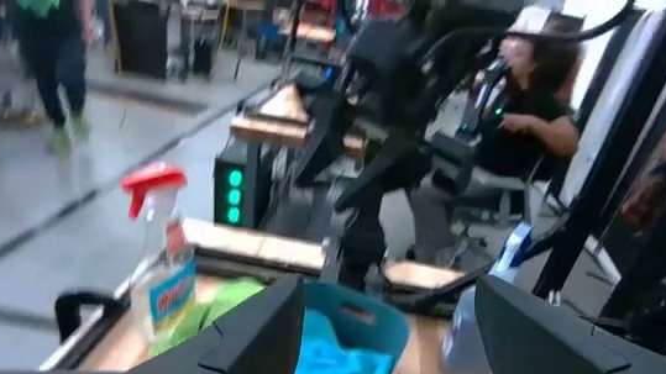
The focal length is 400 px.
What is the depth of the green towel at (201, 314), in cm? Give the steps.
True size ≈ 20.5 cm
Opposite edges: (151, 348), (253, 280)
Size in pixels = sqrt((253 - 151)^2 + (348 - 280)^2) = 123 px
Depth = focal length * true size / size in pixels = 400 * 20.5 / 123 = 66.7 cm
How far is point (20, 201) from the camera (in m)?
2.400
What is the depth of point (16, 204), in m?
2.381
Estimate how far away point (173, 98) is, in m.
4.811
